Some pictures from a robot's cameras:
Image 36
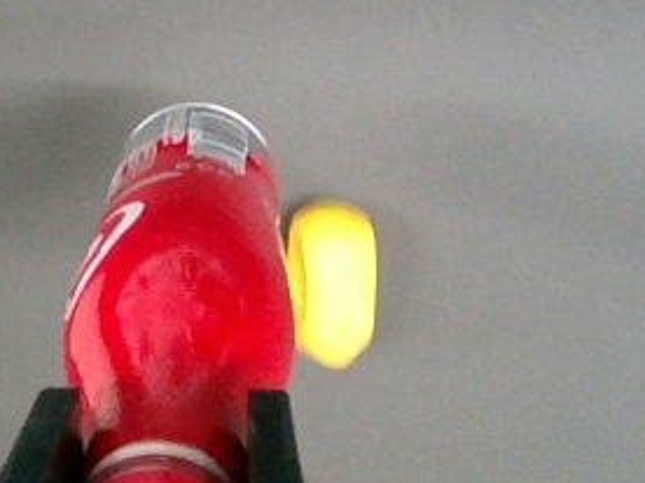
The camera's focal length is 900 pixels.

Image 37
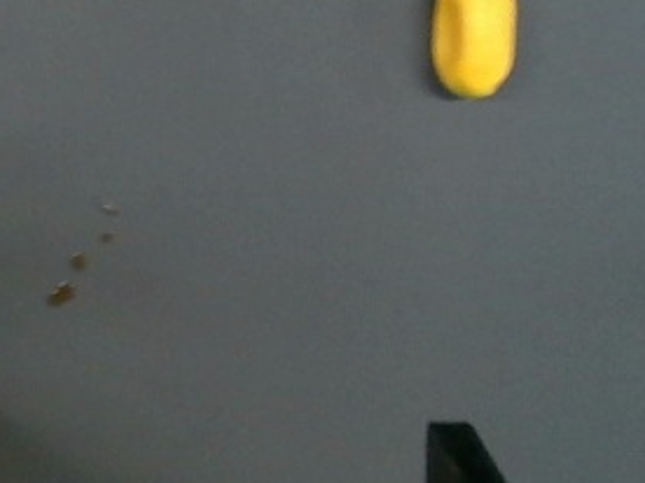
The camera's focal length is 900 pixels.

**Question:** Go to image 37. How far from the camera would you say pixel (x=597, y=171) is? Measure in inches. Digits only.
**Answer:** 25.5

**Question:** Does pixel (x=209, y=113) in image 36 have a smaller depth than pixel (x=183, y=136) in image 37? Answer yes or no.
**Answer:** yes

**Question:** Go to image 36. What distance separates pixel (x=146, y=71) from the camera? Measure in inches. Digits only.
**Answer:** 17.0

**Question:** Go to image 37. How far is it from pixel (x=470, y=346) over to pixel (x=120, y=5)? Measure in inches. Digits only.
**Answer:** 13.8

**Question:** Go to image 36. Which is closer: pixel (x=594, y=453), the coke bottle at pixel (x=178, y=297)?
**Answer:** coke bottle at pixel (x=178, y=297)

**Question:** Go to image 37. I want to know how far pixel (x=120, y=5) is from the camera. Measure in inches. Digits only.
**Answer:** 22.0

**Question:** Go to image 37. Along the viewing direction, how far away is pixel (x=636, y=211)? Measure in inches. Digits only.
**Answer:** 26.2

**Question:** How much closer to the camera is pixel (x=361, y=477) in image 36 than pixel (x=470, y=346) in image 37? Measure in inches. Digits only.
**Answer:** 5.7

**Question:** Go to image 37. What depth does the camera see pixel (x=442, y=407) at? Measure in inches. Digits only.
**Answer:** 27.5

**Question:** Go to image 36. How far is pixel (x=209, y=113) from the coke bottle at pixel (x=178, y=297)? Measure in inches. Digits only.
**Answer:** 3.6

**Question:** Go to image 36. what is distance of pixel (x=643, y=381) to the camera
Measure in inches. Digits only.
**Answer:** 21.0

